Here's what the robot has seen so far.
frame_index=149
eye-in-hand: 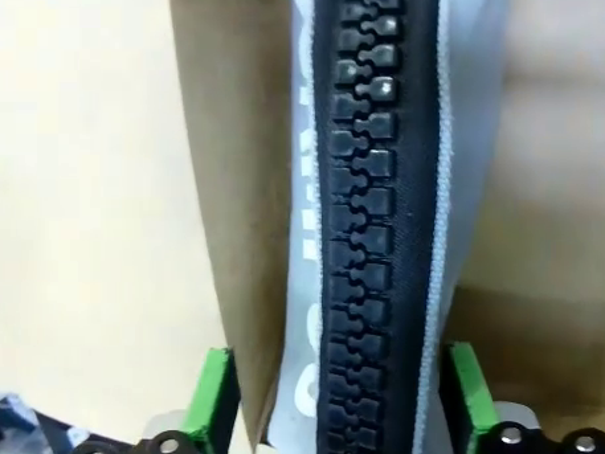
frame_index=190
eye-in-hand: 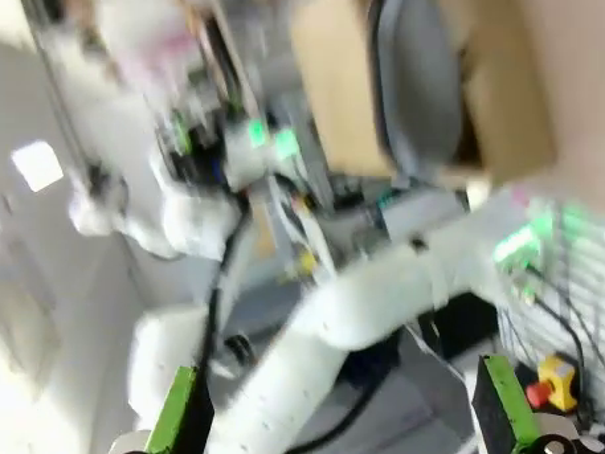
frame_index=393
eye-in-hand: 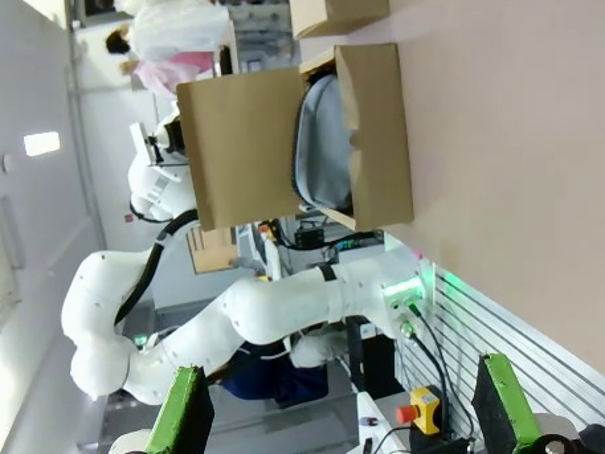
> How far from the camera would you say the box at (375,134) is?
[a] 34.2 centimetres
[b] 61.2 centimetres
[b]
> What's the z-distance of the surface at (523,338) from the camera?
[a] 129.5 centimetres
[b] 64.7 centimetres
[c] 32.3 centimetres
[b]
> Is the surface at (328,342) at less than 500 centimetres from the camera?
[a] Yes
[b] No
[a]
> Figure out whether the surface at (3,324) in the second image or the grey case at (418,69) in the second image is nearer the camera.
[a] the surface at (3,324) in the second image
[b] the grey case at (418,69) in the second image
[b]
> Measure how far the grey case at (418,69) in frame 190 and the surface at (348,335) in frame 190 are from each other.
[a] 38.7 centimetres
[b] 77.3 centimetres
[a]
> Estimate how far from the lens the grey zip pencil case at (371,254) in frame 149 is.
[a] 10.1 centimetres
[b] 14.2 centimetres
[a]
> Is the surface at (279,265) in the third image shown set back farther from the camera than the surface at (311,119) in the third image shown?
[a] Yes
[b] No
[a]
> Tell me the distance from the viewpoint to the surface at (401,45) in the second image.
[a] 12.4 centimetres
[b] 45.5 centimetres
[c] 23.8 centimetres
[b]
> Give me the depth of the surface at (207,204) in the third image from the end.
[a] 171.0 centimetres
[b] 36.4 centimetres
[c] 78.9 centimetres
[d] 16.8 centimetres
[d]
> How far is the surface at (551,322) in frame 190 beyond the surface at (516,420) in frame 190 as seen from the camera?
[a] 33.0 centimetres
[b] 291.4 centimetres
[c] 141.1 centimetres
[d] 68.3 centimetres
[d]
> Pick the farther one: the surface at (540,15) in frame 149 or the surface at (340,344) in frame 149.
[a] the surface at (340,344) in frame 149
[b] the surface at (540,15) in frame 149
[b]
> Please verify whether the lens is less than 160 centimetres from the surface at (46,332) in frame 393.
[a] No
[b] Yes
[a]
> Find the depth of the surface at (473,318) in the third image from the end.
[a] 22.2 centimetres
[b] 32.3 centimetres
[a]
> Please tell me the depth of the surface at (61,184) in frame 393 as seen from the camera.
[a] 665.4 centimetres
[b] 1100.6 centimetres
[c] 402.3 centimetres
[c]
